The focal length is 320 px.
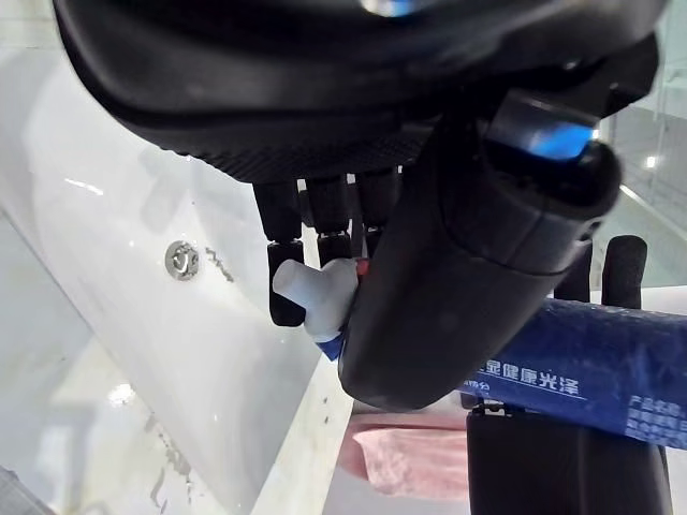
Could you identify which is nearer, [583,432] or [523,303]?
[523,303]

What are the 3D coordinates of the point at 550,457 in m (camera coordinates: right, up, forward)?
(0.070, -0.068, 0.119)

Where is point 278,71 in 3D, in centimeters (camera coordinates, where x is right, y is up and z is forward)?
(-1.2, 2.9, 4.7)

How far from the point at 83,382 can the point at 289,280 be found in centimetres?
21.7

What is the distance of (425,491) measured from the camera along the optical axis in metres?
0.79

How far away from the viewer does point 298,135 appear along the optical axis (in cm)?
6.2

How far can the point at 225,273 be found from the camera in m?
0.44

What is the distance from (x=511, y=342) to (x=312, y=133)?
9.1 centimetres

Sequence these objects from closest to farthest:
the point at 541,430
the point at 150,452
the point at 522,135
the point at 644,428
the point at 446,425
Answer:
the point at 522,135
the point at 644,428
the point at 541,430
the point at 150,452
the point at 446,425

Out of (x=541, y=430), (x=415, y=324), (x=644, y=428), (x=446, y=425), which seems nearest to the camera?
(x=415, y=324)

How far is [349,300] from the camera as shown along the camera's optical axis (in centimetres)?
11.0

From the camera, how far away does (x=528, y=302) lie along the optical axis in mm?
63

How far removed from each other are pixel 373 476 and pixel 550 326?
858 mm

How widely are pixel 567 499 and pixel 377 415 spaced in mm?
647

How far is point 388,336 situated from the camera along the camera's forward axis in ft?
0.26

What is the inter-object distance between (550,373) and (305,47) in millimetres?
112

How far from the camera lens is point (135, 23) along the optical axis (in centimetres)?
4.3

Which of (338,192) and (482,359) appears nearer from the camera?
(482,359)

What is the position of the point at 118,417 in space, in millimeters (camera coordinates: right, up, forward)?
(-185, -114, 251)

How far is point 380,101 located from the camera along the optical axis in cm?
5.2

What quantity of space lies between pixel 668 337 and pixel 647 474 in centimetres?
5.0

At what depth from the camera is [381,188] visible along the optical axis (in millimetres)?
132
